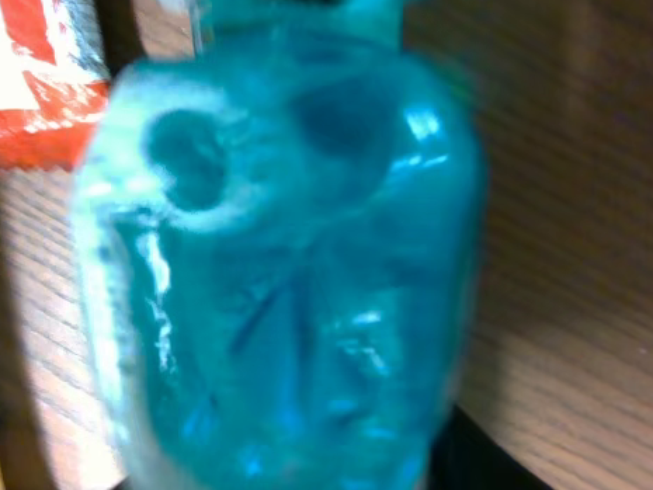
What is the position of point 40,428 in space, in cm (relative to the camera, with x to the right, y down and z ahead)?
(-8.3, 5.3, 12.7)

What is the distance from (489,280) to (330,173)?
5.0 cm

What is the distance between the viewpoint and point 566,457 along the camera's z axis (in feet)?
0.37

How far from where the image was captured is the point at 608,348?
102 millimetres

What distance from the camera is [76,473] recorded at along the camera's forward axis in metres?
0.13

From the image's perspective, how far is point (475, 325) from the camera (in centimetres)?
10.4

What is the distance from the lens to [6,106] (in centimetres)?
8.3

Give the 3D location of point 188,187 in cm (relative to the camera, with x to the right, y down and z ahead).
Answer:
(-2.0, -0.8, 6.6)

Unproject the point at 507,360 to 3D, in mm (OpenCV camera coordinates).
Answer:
(41, 26, 106)

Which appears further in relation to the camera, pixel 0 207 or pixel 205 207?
pixel 0 207

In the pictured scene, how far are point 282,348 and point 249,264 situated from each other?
0.044 ft

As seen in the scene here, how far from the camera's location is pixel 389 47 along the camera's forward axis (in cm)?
8.4

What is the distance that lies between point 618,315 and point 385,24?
7.8 centimetres

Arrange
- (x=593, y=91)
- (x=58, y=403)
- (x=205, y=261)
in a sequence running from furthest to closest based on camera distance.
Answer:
1. (x=58, y=403)
2. (x=593, y=91)
3. (x=205, y=261)

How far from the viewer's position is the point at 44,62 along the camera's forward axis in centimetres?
8.1

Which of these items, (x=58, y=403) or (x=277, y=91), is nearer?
(x=277, y=91)

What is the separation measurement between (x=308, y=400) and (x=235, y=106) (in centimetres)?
4.5

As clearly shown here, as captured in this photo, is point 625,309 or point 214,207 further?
point 625,309

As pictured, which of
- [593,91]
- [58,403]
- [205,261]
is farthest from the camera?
[58,403]

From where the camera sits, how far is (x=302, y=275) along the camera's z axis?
68 mm

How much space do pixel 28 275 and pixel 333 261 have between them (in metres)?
0.09

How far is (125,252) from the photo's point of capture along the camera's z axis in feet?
0.21
